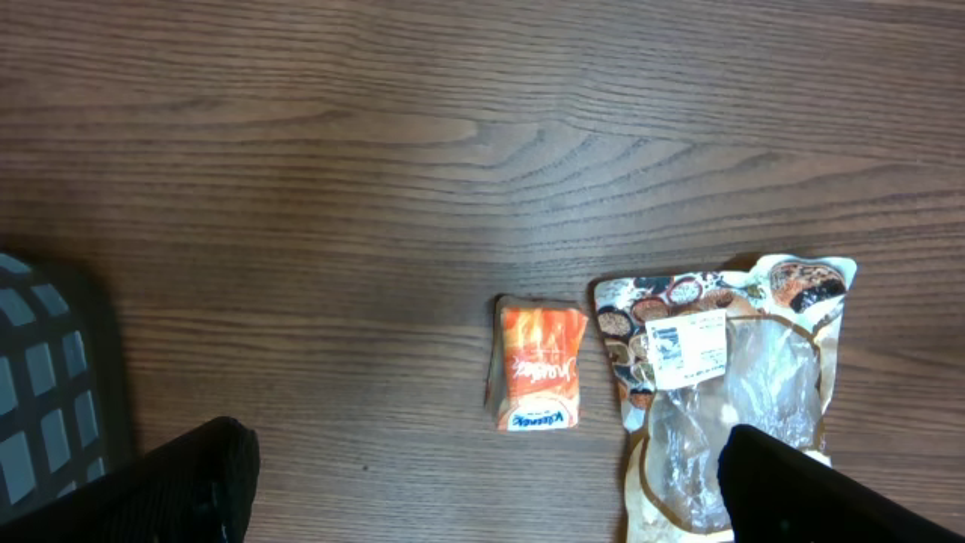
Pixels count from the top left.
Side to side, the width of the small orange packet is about 5 centimetres.
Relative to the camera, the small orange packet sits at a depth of 28 centimetres.
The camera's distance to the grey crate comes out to 23 centimetres.
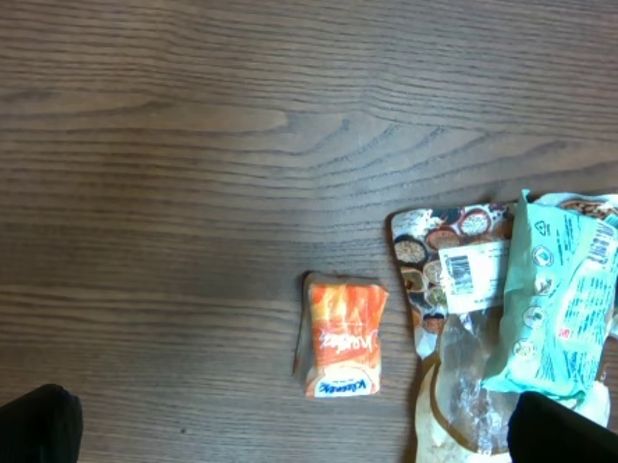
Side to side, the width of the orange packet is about 5 centimetres.
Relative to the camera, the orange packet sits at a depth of 27 centimetres.
